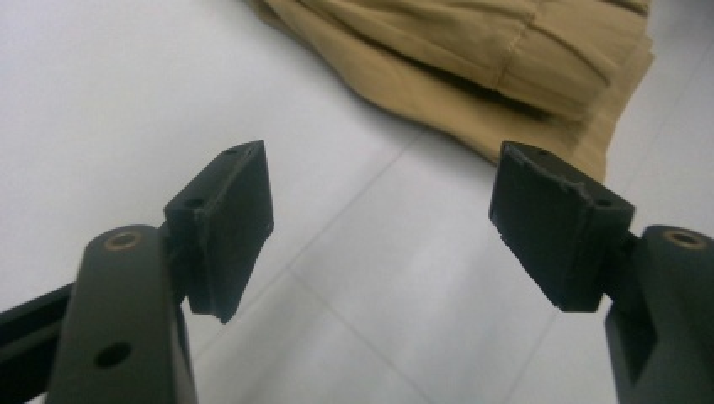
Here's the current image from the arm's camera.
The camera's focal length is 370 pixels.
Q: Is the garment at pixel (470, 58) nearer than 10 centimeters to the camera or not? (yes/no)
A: No.
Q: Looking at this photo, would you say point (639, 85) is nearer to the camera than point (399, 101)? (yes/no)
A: No.
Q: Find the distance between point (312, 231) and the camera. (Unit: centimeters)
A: 15.2 centimeters.
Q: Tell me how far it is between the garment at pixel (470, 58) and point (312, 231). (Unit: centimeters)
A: 10.7 centimeters.
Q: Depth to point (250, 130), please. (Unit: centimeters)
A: 17.0 centimeters.
